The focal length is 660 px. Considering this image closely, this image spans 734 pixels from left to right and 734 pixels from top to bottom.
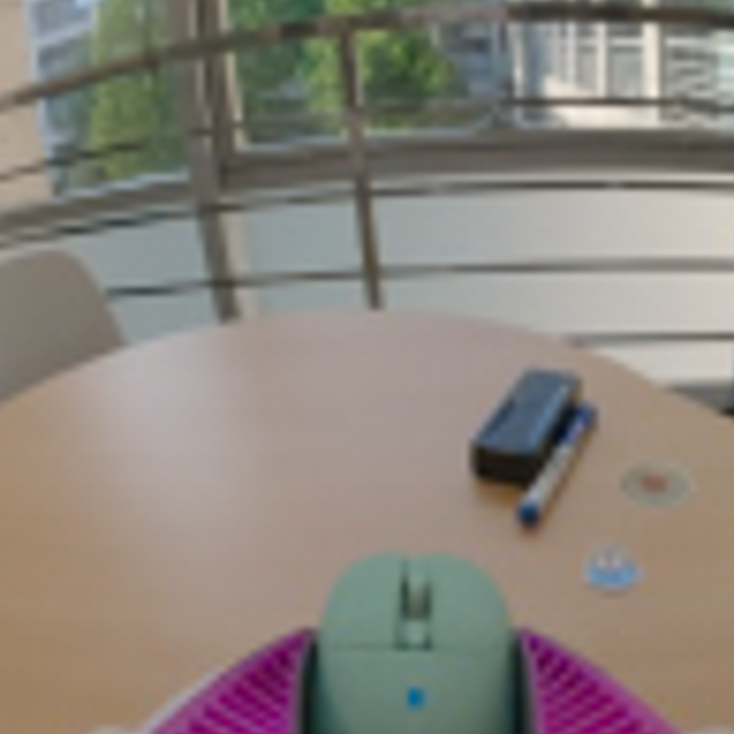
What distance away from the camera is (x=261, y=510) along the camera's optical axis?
46.9 centimetres

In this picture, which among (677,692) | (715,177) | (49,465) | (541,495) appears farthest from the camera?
(715,177)

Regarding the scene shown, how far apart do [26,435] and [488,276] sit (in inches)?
51.41

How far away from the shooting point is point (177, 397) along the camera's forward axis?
64.5 cm

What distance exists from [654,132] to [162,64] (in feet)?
4.192

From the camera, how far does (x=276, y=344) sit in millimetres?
731

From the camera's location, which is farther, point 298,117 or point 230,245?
point 230,245

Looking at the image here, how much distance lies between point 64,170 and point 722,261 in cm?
189.4

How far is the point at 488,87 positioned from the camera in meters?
1.505

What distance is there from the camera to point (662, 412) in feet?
1.701

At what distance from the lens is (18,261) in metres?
1.080

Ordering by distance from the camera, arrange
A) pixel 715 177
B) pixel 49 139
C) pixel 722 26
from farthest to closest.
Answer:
pixel 49 139 > pixel 715 177 > pixel 722 26

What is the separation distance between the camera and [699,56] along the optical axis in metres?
1.378

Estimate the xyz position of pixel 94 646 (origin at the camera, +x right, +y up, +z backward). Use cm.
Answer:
(-17.2, -17.1, -36.0)

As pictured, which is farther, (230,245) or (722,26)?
(230,245)

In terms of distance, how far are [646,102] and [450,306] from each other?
29.35 inches

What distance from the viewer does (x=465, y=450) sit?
0.505m

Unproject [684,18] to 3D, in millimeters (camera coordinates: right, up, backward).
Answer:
(736, 839, -1280)

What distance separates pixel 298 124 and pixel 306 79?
12.5 centimetres

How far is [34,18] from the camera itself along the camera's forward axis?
1584mm

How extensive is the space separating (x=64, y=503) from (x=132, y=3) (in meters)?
1.570

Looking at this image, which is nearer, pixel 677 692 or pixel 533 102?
pixel 677 692

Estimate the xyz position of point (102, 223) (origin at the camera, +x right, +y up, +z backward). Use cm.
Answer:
(-77.9, 42.4, -180.5)
